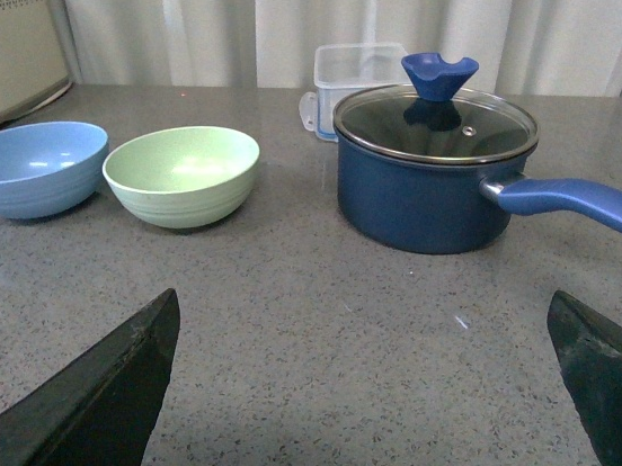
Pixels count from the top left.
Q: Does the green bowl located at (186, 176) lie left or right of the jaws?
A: left
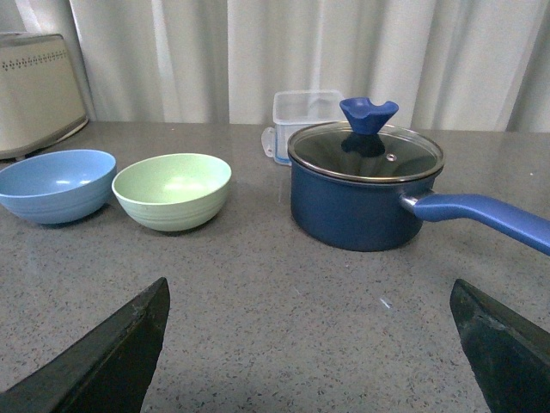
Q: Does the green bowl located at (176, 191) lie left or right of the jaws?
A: left
